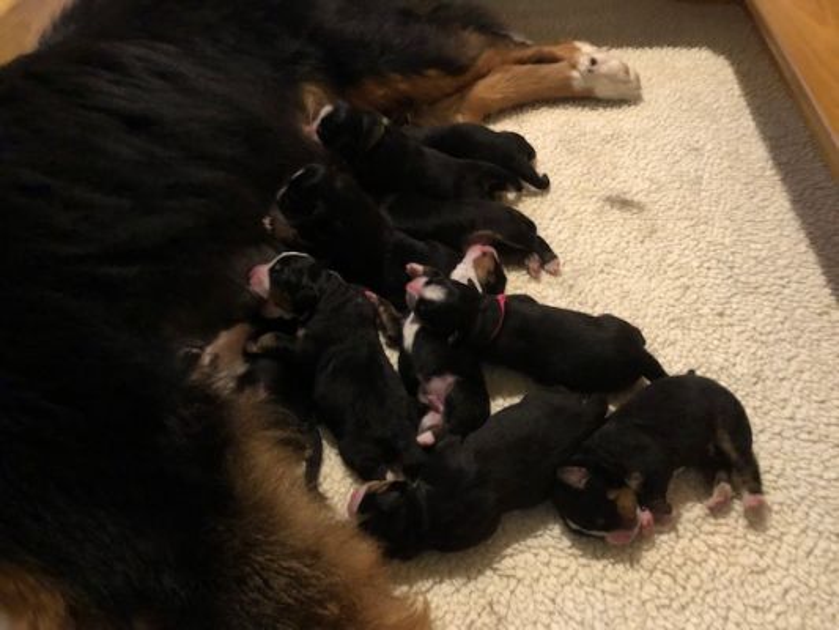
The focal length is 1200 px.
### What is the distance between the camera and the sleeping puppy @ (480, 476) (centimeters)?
87.5

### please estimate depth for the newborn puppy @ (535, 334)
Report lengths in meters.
0.964

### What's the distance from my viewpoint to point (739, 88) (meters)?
1.284

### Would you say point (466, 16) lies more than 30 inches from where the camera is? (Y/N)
Y

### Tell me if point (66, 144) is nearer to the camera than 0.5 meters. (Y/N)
N

